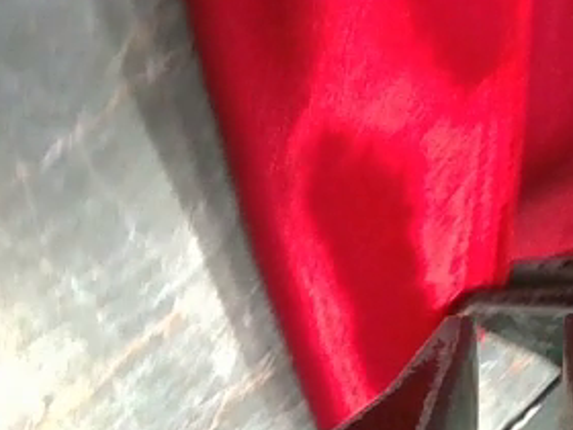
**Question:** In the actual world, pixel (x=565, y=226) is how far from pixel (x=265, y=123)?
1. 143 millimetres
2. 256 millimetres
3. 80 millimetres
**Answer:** 1. 143 millimetres

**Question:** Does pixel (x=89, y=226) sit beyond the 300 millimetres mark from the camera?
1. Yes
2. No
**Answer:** 2. No

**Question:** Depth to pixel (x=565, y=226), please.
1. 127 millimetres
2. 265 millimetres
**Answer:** 2. 265 millimetres

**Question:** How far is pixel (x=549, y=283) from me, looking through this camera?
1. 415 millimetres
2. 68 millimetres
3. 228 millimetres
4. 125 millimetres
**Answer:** 3. 228 millimetres

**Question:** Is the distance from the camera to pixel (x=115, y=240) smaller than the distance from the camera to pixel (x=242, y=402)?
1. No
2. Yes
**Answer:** 2. Yes

